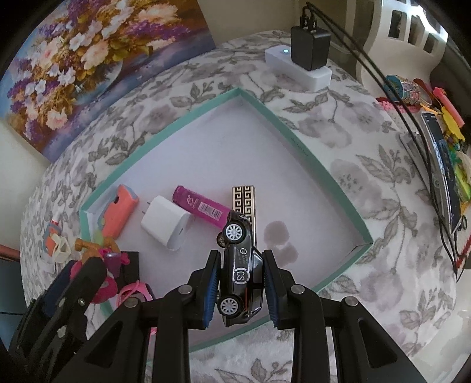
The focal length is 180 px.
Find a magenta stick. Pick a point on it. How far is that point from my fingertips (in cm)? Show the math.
Where the fingertips would meet: pixel (240, 257), depth ≈ 12.9 cm
Magenta stick: pixel (193, 202), depth ≈ 17.1 cm
Ahead = object depth − fingertip depth = 17.1 − 12.9 = 4.2 cm
Right of the fingertips ≈ -4.4 cm
Down from the fingertips ≈ -4.1 cm
Total distance = √(ahead² + right² + down²) = √(4.2² + (-4.4)² + (-4.1)²) = 7.3 cm
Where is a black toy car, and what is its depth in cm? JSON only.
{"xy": [241, 287], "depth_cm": 9.4}
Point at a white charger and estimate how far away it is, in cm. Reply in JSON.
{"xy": [165, 221], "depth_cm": 16.1}
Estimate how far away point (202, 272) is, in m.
0.097
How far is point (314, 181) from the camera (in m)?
0.172
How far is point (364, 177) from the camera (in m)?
0.166
